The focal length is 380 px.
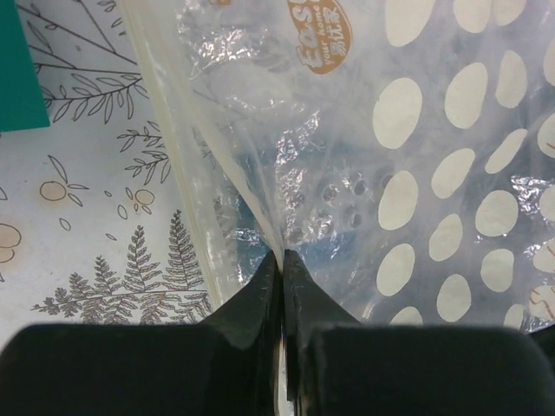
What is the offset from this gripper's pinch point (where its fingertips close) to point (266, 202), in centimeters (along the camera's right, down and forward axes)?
(-0.7, -2.3, 3.0)

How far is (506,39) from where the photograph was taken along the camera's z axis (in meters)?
0.218

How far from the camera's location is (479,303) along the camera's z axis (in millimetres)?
268

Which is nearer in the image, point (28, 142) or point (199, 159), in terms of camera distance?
point (28, 142)

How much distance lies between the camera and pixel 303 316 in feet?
0.271

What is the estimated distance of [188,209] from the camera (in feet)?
0.565

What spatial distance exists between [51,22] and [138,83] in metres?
0.032

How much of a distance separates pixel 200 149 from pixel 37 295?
0.091 m

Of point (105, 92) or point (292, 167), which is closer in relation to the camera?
point (105, 92)

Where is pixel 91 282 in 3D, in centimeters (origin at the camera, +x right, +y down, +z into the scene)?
(-8.1, 3.3, 16.4)

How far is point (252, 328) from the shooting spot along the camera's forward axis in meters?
0.075

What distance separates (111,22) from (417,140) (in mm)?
161

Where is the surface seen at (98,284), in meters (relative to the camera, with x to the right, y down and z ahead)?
(-0.079, 0.034, 0.166)

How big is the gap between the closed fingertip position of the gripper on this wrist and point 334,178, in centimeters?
6.1

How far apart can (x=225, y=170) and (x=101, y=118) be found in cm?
5.4

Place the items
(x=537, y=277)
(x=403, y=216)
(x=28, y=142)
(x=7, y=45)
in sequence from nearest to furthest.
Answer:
(x=7, y=45) → (x=28, y=142) → (x=403, y=216) → (x=537, y=277)

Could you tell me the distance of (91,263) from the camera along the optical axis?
16.0 centimetres

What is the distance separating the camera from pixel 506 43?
8.62 inches

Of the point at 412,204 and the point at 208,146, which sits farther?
the point at 412,204

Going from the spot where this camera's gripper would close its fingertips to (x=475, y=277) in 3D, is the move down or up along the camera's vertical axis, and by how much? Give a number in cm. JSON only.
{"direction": "down", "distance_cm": 3.0}

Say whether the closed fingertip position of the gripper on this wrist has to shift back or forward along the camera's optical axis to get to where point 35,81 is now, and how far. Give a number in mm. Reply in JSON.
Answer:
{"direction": "back", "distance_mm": 32}

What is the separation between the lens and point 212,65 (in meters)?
0.154

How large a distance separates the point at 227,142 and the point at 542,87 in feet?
0.706

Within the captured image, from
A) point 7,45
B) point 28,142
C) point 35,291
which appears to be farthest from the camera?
point 35,291

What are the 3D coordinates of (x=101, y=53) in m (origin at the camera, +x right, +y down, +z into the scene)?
(-0.062, -0.055, 0.134)

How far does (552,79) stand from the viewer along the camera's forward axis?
24.3 cm

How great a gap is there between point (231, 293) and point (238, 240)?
3.0cm
